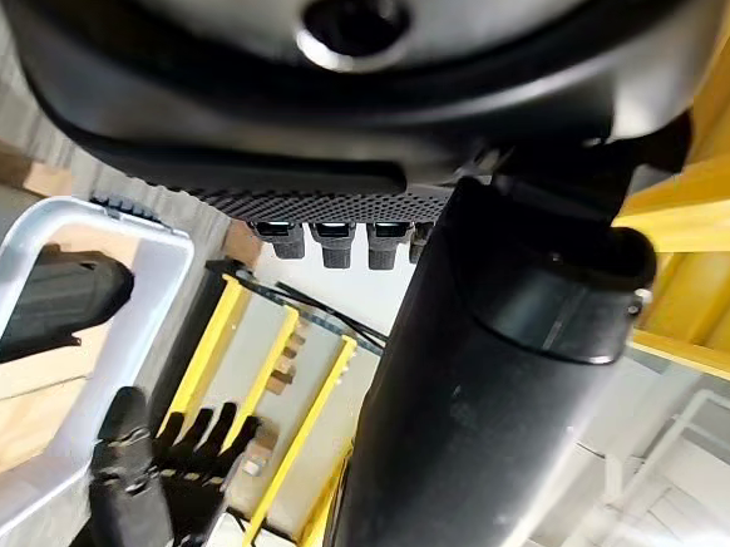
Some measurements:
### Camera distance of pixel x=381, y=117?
50 millimetres

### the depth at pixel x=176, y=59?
46 millimetres

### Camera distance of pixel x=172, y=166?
61 millimetres

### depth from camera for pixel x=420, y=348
65 millimetres

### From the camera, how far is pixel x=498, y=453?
65 millimetres

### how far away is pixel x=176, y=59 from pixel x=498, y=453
76 millimetres

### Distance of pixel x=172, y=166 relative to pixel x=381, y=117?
35 millimetres

